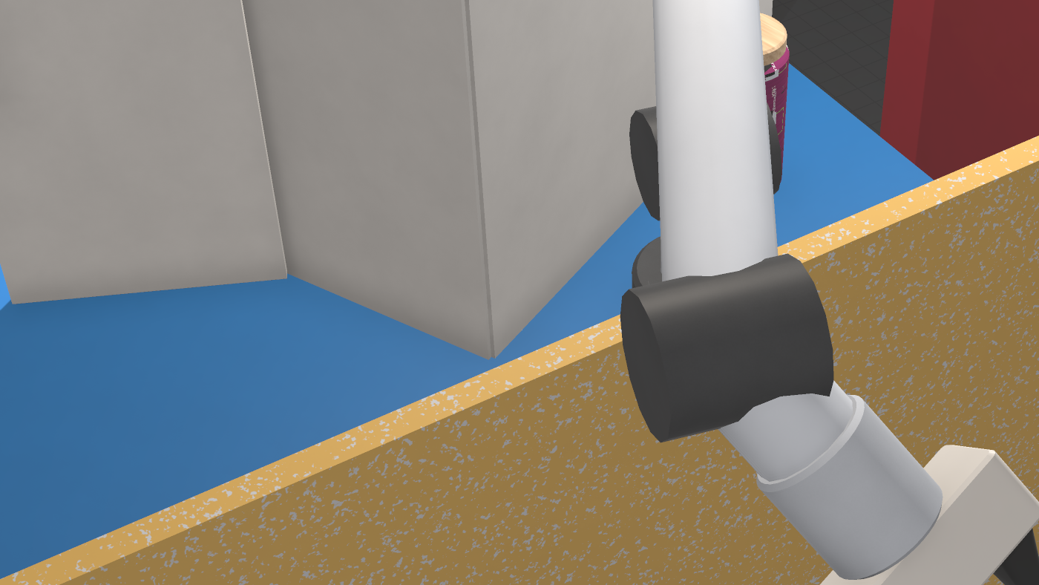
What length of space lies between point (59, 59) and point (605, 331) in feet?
1.746

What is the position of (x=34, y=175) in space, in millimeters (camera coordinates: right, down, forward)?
(-377, -91, 1464)

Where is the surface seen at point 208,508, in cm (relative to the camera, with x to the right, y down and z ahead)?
(-16.5, 11.5, 100.3)

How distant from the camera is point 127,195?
148.5 centimetres

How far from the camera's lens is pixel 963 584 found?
1030 mm

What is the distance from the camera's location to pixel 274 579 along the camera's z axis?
105.1 cm

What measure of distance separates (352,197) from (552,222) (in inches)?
6.21

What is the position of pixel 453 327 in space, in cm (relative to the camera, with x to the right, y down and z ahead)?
(-5.1, 2.7, 147.7)

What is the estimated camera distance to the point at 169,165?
1.469m

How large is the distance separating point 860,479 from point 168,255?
0.716 metres

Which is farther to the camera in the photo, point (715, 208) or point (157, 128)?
point (157, 128)

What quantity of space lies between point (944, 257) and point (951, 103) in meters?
0.967

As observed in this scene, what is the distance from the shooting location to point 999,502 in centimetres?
103.7

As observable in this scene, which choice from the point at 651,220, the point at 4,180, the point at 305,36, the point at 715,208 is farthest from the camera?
the point at 651,220

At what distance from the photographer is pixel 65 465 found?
4.630 feet

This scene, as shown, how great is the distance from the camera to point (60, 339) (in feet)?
4.975

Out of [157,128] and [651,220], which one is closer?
[157,128]

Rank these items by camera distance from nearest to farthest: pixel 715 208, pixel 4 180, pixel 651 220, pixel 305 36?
pixel 715 208
pixel 305 36
pixel 4 180
pixel 651 220

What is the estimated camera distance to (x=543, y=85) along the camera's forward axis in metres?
1.390

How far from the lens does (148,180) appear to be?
147.7 centimetres

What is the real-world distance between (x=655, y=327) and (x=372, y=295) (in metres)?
0.573

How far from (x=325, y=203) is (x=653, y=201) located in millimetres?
261

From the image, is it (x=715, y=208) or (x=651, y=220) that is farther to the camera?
(x=651, y=220)
